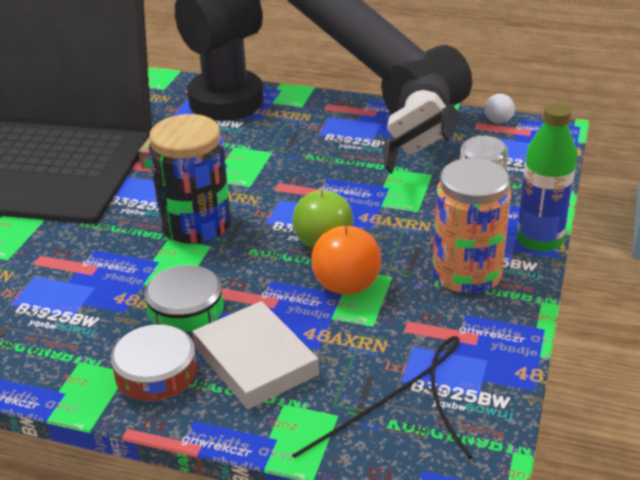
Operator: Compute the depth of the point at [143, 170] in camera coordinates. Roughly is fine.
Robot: Approximately 4 feet.
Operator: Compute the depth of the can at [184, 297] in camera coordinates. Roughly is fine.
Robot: Approximately 3 feet.
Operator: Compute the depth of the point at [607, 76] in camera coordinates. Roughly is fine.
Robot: Approximately 10 feet.
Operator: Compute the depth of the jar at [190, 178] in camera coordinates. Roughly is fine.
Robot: Approximately 4 feet.
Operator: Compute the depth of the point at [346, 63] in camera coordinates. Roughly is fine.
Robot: Approximately 11 feet.
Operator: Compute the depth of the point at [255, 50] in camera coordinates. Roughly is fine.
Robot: Approximately 11 feet.
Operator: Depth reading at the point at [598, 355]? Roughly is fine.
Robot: Approximately 7 feet.
